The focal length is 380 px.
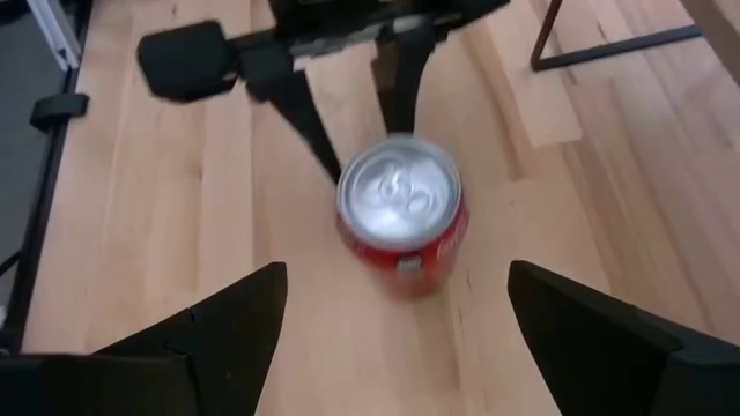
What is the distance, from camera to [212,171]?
1.092ft

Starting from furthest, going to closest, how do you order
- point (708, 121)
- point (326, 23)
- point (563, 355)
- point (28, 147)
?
point (28, 147) > point (708, 121) > point (326, 23) > point (563, 355)

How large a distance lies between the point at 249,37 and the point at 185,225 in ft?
0.629

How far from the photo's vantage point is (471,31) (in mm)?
350

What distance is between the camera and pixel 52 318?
0.993 feet

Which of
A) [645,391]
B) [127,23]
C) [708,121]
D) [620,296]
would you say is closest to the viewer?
[645,391]

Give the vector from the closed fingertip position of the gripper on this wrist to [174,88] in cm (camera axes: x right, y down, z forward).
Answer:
(-9.8, -7.3, 5.9)

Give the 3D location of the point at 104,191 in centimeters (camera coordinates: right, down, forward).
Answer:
(-24.2, -1.7, 34.3)

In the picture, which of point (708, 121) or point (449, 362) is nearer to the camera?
point (449, 362)

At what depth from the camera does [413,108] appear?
0.707 ft

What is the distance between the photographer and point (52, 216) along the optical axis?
0.340m

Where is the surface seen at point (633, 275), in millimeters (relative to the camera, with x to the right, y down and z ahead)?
(179, 44, 253)

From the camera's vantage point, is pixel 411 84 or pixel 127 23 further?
pixel 127 23

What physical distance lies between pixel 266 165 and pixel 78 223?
17.8 cm

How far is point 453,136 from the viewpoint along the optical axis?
0.311 m

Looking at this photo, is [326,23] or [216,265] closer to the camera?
[326,23]

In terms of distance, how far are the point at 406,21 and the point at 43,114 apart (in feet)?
1.310

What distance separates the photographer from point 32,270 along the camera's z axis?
322 millimetres

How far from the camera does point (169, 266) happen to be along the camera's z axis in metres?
0.305

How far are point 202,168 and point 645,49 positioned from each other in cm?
39.7

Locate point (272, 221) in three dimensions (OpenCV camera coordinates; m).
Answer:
(-0.078, 0.009, 0.306)

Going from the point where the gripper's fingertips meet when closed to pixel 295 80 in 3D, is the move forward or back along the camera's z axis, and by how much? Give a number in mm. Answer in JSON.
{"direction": "forward", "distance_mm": 78}

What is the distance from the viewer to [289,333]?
10.68 inches

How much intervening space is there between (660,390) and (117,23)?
21.81 inches

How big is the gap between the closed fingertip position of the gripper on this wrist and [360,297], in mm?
171

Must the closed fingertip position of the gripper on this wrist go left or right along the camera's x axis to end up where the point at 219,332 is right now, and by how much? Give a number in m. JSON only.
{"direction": "left", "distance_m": 0.037}

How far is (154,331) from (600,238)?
11.18 inches
